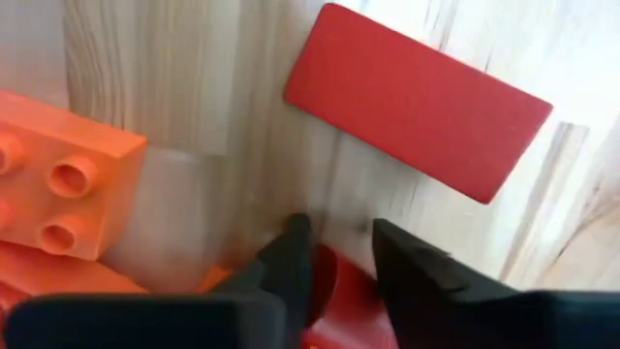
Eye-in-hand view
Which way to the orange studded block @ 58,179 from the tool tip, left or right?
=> left
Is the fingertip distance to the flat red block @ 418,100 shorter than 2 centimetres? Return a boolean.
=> false
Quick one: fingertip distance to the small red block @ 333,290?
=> 2.7 centimetres
